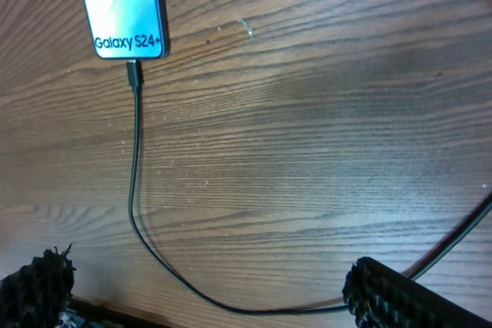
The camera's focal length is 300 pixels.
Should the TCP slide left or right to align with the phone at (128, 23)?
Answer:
left
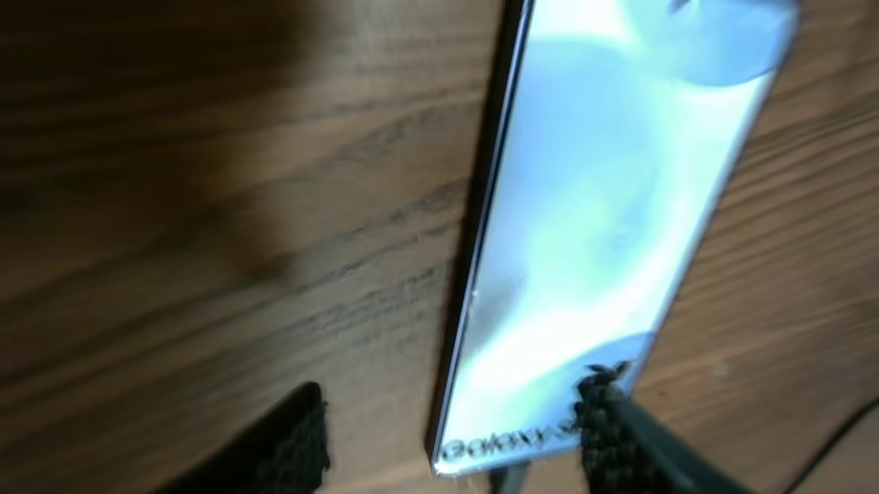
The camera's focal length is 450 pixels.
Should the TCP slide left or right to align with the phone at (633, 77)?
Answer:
right
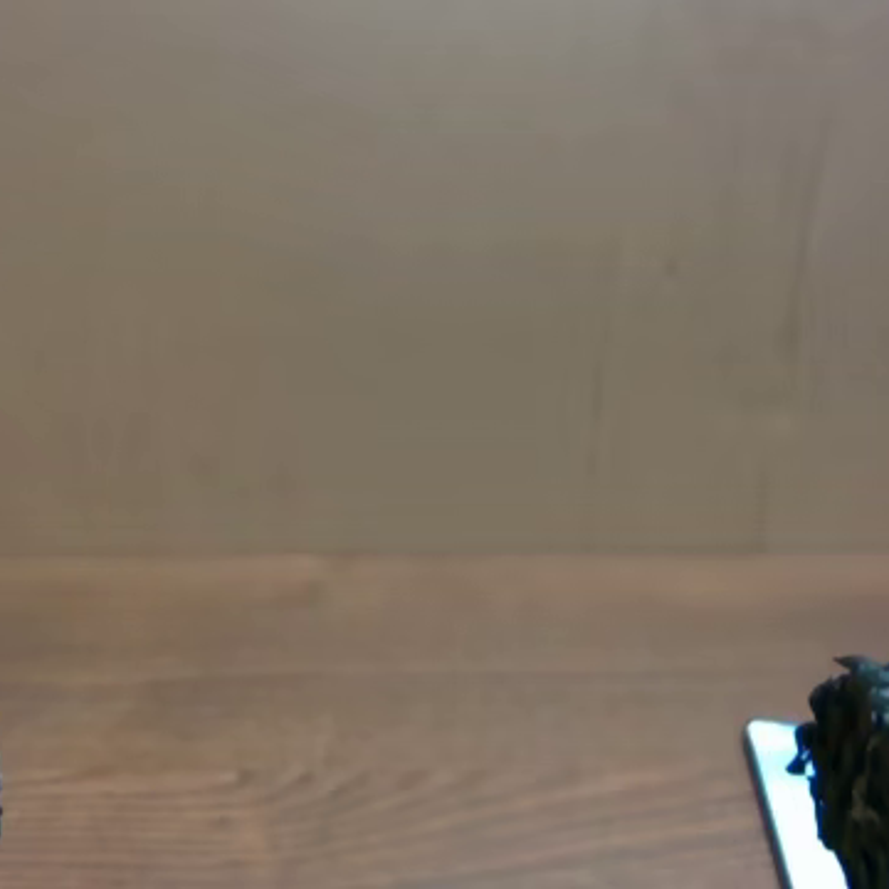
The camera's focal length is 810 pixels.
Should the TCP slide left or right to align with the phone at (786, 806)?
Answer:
right
